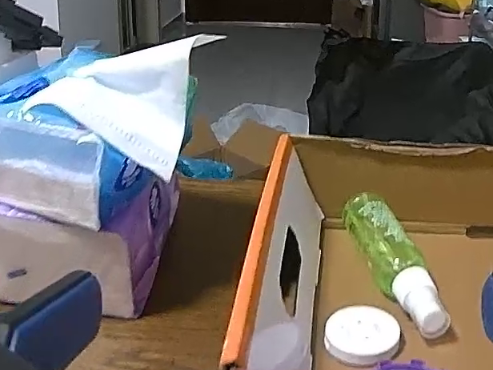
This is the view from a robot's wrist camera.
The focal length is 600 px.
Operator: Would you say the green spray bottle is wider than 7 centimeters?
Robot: No
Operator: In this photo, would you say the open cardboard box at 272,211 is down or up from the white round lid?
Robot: Up
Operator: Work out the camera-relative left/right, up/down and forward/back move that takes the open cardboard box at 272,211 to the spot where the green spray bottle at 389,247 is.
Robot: 6.8 centimeters right, 2.9 centimeters down and 4.4 centimeters forward
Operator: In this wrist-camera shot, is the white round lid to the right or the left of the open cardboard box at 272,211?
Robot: Right
